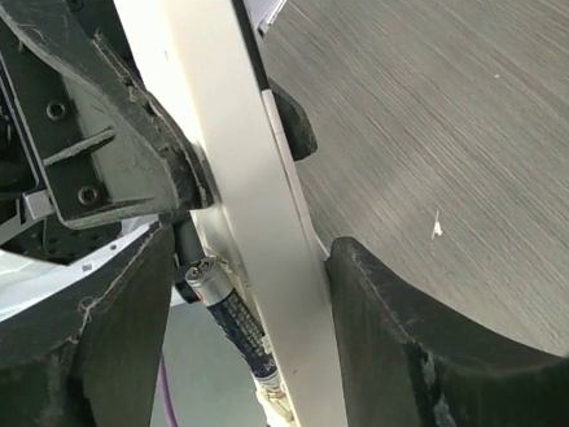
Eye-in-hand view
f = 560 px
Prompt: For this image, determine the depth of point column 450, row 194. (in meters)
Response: Approximately 0.453 meters.

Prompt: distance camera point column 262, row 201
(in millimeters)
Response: 134 millimeters or so.

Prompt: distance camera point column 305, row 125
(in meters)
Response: Its depth is about 0.139 meters.

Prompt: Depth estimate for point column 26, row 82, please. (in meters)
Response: Close to 0.177 meters.

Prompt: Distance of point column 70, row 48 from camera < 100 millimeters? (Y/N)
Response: N

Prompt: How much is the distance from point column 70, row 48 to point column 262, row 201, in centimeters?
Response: It comes to 7.3 centimeters.

